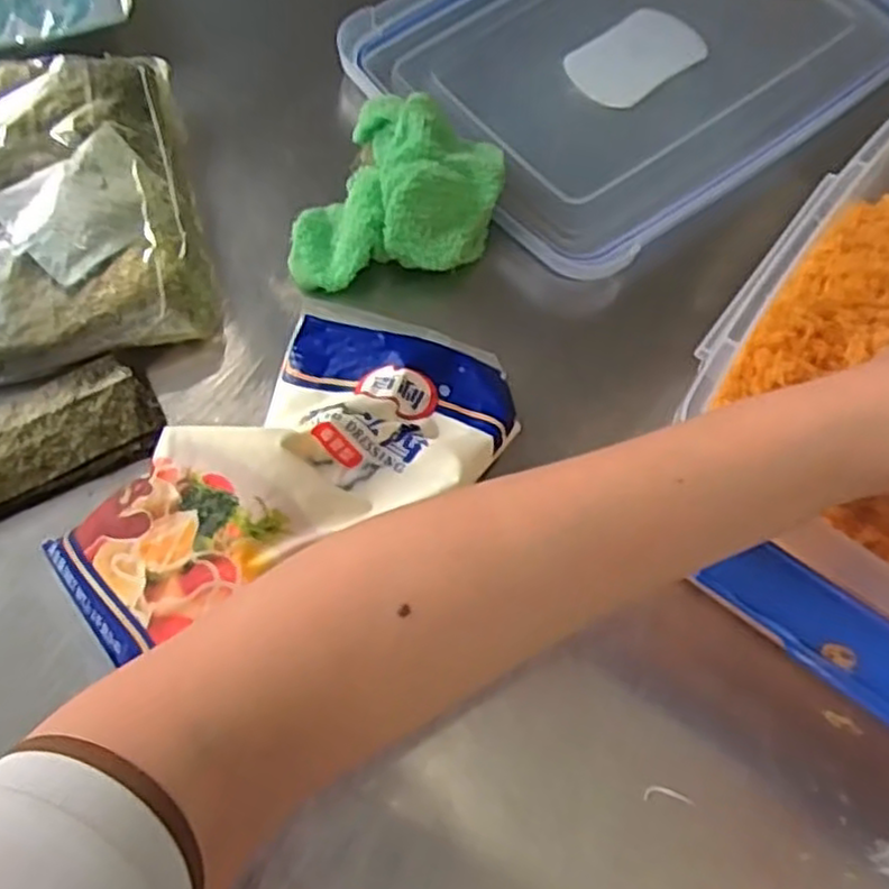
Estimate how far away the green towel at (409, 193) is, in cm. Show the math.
Edge pixels: (293, 222), (491, 222)
Physical size ≈ 11.1 cm
Apparent size = 491 - 293 = 198 px
Focal length ≈ 800 px
Distance = focal length * physical size / apparent size = 800 * 11.1 / 198 = 44.8 cm
